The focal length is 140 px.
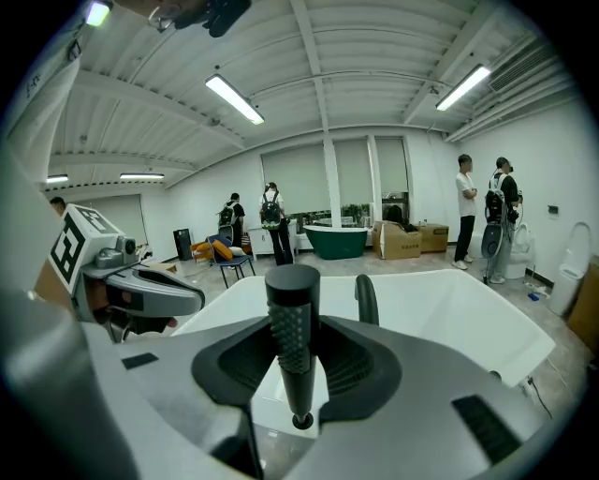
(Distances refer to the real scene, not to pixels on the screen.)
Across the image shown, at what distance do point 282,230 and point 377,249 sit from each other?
5.919 feet

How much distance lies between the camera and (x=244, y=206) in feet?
10.808

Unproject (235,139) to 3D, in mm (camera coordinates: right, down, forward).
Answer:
(-1307, -2157, 2349)

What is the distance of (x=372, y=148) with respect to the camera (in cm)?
242.0

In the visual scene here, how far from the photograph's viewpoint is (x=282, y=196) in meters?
3.170

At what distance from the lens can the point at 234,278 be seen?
89.39 inches

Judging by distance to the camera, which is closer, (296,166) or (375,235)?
(375,235)

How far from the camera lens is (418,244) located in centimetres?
203.8

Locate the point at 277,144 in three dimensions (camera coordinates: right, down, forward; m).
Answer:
(-0.493, -2.238, 2.760)

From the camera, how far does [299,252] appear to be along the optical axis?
10.902 ft

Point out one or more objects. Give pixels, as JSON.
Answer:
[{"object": "small round holder ring", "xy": [302, 421]}]

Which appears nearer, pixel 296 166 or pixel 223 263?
pixel 223 263

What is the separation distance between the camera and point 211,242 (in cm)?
174.9

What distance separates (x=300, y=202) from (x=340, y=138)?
1654 millimetres

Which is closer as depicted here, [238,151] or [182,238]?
[238,151]

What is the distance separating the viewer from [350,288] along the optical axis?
73.2cm

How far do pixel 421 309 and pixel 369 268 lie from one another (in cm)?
150.8

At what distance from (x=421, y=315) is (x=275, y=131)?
355.1 centimetres
